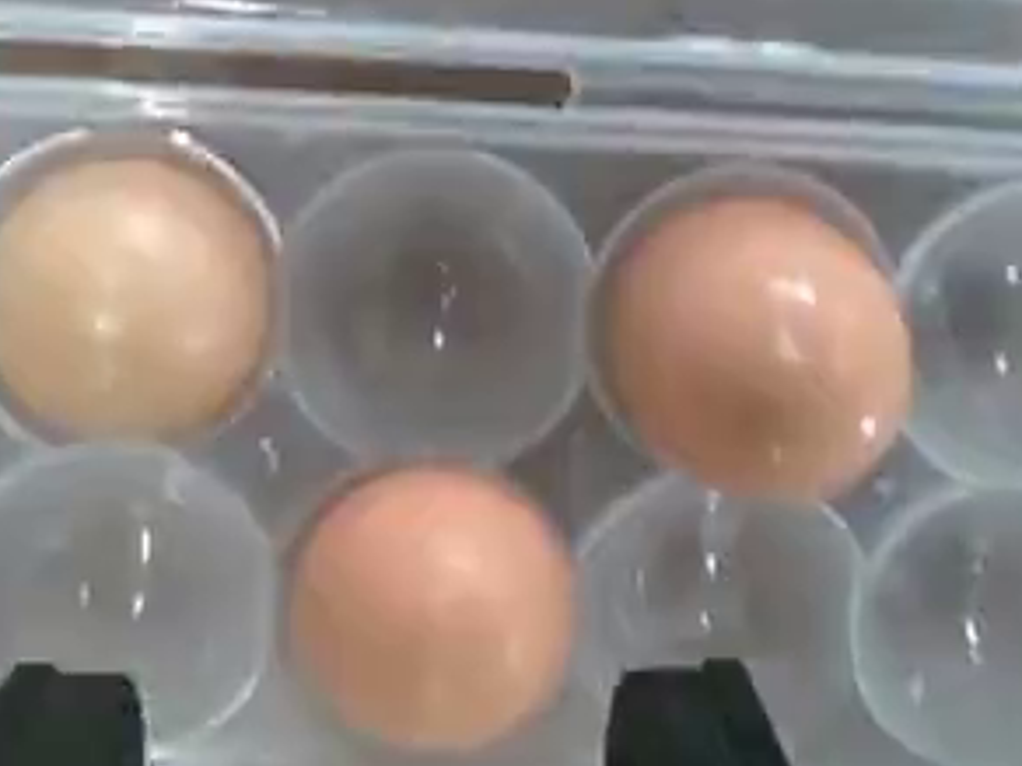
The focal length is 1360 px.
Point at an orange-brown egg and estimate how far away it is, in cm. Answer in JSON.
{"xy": [750, 327], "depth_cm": 18.8}
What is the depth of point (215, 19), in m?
0.190
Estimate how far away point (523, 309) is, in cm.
21.0
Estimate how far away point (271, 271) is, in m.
0.202
